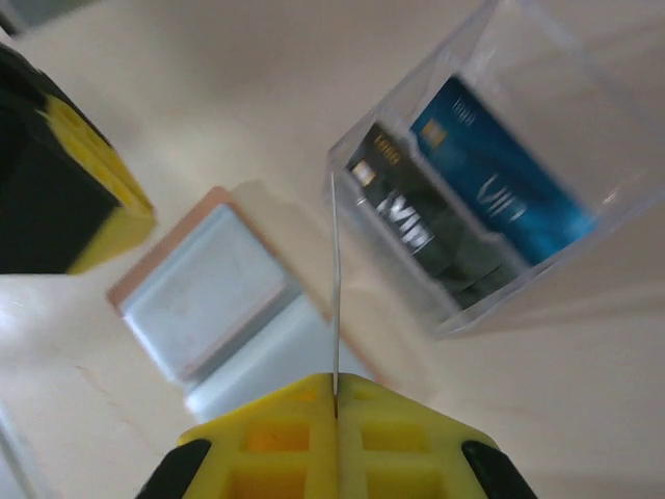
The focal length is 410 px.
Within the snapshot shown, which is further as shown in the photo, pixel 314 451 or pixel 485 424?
pixel 485 424

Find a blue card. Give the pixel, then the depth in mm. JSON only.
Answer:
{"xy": [499, 187], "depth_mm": 171}

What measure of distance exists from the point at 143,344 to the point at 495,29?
0.271 metres

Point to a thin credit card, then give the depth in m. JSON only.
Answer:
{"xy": [337, 292], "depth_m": 0.231}

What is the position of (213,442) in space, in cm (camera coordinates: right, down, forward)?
(-1.8, 3.0, 6.3)

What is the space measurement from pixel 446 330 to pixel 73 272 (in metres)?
0.175

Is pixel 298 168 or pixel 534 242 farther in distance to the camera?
pixel 298 168

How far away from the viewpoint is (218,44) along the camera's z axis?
26.2 centimetres

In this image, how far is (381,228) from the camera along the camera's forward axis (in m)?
0.207

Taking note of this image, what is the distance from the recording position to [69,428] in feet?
0.865

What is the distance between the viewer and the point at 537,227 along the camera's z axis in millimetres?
167

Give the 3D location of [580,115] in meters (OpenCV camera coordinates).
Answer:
(0.130, -0.069, 0.210)

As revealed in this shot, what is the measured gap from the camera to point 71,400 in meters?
0.265

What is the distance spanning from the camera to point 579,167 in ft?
0.682

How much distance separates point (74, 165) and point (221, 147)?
126 millimetres

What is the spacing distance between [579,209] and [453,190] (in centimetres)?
5.0

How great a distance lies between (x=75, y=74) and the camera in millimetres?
286

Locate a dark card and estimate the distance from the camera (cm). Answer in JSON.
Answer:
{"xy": [416, 224], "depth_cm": 19.2}

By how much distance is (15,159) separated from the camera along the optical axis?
0.401 ft

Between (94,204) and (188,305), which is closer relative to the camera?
(94,204)
